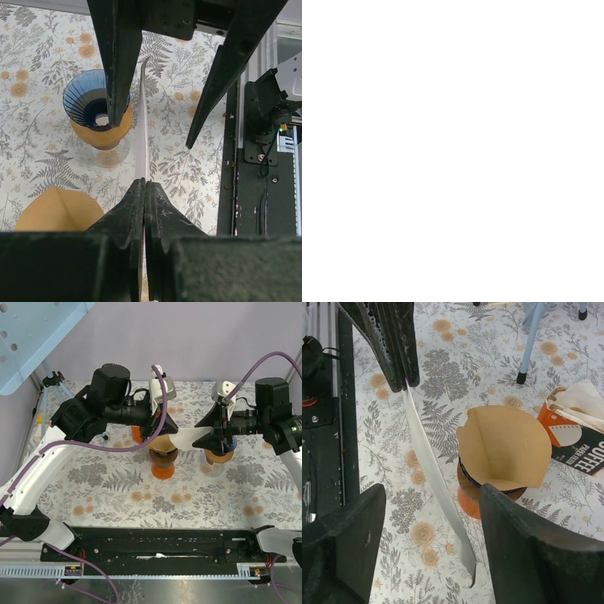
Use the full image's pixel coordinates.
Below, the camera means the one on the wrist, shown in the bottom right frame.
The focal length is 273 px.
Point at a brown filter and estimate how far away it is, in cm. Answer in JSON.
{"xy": [504, 444], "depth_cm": 34.9}
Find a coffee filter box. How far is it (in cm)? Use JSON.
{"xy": [592, 444], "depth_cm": 43.2}
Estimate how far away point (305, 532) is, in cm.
8.2
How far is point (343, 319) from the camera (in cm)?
72.1
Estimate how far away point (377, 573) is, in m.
0.465
